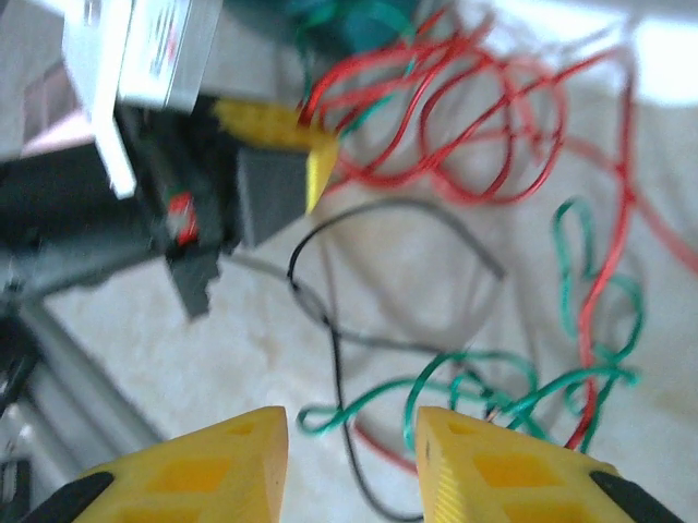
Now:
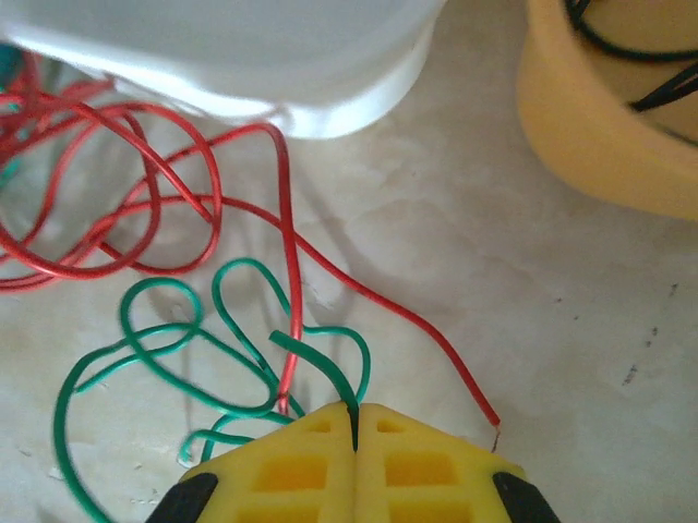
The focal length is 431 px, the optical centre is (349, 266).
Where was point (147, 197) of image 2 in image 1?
[486, 138]
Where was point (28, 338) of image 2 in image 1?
[362, 235]
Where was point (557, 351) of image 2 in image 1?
out of view
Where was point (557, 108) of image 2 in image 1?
out of view
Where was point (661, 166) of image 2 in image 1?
out of view
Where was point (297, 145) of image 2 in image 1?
[646, 107]
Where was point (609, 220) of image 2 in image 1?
out of view
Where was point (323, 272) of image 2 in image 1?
[652, 224]
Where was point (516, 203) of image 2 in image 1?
out of view
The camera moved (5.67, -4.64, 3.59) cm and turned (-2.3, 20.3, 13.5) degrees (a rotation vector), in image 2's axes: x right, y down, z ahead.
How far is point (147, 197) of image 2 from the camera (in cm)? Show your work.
In image 1: (486, 138)
Lens distortion: small
Corrected for the turn = (486, 138) rotated by (2.3, -20.3, -13.5) degrees = (296, 114)
Parallax in x = 296 - 147 = 149 px
Pixels from centre = 296 - 349 = -53 px
Depth = (focal length · move right - pixels from centre · move ahead) / parallax = (431 · 5.67 - (-53) · 3.59) / 149 = (2443.77 - (-190.27)) / 149 = 2634.04 / 149 = 17.7 cm
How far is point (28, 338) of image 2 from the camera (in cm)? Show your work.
In image 1: (362, 235)
Lens distortion: small
Corrected for the turn = (362, 235) rotated by (2.3, -20.3, -13.5) degrees = (195, 232)
Parallax in x = 195 - 28 = 167 px
Pixels from centre = 195 - 349 = -154 px
Depth = (focal length · move right - pixels from centre · move ahead) / parallax = (431 · 5.67 - (-154) · 3.59) / 167 = (2443.77 - (-552.86)) / 167 = 2996.63 / 167 = 17.9 cm
